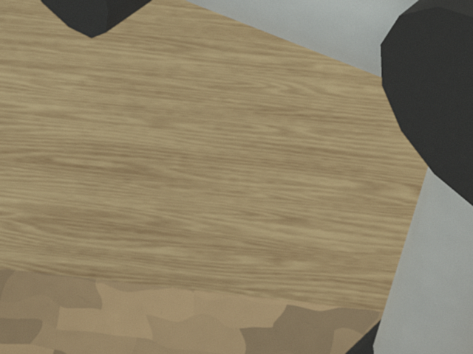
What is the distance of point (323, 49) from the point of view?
1.256 feet

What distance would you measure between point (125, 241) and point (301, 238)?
0.281 meters

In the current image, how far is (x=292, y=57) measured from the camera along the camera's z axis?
1779 mm

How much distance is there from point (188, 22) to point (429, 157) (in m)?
1.486

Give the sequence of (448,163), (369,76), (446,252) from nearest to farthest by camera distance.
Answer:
(448,163) < (446,252) < (369,76)

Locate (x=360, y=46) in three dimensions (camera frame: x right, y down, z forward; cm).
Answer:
(4.5, -4.7, 36.3)

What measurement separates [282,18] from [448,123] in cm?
8.0

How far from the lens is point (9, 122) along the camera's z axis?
5.585 feet

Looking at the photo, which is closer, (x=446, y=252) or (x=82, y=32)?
(x=446, y=252)

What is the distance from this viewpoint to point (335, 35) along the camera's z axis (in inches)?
14.47

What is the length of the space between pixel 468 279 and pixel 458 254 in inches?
0.63

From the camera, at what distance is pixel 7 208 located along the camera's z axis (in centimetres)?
161.7

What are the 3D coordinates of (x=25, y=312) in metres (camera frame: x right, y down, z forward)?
(-0.170, 0.110, 0.808)

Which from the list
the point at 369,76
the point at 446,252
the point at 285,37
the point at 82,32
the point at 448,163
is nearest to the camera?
the point at 448,163

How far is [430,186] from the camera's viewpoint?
1.386 feet

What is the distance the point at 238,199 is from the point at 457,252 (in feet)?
3.969

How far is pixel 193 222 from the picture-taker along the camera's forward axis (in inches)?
63.31

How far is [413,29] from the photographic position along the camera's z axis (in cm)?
32.4

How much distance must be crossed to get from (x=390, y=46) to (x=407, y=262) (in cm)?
16.6

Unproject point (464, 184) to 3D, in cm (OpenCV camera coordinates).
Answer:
(8.1, 0.3, 35.8)

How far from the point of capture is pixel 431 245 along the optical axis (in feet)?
1.445

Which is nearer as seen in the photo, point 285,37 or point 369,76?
point 285,37
